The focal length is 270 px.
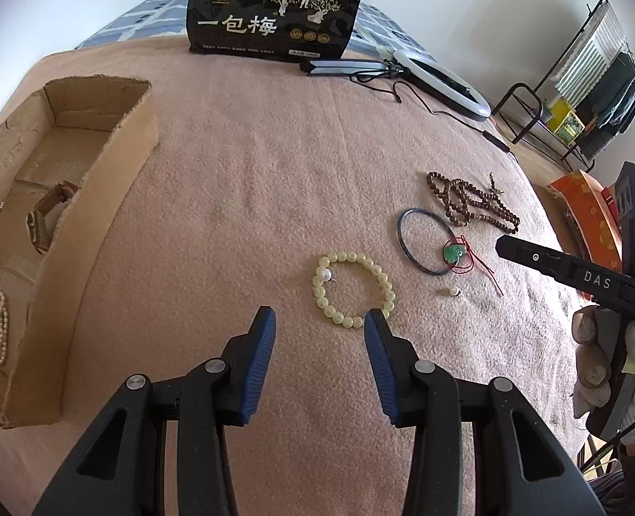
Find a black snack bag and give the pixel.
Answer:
(272,13)

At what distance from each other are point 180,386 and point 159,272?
112 millimetres

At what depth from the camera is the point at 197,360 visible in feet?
0.47

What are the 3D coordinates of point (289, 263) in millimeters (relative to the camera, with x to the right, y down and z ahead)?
(-19, 4, 188)

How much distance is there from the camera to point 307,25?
272mm

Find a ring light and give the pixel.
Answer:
(443, 83)

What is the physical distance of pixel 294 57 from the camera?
0.32 m

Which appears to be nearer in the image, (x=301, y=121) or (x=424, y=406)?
(x=424, y=406)

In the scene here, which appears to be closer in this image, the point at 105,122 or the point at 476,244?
the point at 105,122

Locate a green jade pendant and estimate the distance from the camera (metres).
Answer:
[454, 252], 0.234 metres

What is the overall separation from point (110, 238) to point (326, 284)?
0.17m

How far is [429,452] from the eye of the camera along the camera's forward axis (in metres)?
0.05

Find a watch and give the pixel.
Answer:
(40, 220)

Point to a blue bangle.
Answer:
(401,241)

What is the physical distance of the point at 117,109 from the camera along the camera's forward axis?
16.7cm

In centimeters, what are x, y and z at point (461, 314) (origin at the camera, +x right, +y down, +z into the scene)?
(12.7, 5.1, 21.3)

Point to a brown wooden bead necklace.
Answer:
(472,201)

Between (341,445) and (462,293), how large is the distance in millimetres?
168

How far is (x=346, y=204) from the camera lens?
22.9cm

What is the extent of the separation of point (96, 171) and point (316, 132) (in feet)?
0.70

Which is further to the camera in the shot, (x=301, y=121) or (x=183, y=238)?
(x=301, y=121)

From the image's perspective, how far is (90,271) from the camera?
0.14 m

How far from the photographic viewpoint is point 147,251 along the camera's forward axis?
0.16m
